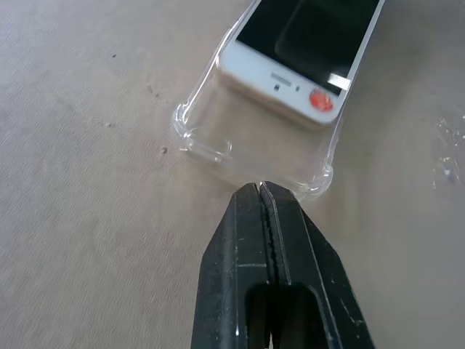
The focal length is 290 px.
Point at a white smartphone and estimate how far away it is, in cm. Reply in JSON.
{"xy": [294, 51], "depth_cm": 12.3}
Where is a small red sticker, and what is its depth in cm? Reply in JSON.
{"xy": [320, 101], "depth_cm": 11.7}
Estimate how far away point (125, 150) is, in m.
0.108
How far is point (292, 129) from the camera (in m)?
0.121
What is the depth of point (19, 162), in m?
0.099
